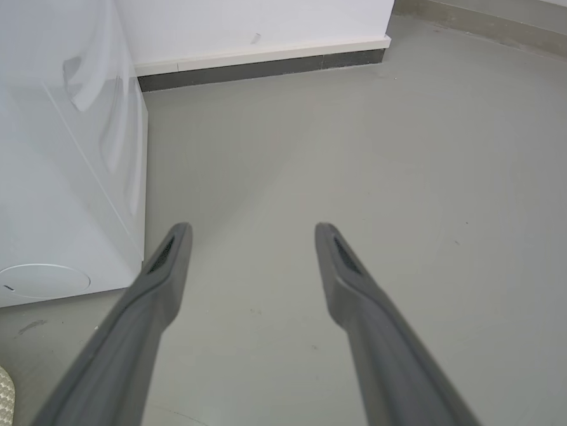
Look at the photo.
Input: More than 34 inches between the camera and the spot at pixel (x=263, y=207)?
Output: No
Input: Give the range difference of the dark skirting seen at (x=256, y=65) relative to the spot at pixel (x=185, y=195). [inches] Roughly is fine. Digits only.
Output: 9
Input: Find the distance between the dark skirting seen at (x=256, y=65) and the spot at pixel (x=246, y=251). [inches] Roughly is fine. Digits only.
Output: 22
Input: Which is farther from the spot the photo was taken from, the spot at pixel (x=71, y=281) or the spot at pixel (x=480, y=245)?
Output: spot at pixel (x=480, y=245)
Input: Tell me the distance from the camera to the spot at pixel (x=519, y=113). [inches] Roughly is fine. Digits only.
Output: 33
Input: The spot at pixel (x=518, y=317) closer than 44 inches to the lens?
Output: Yes
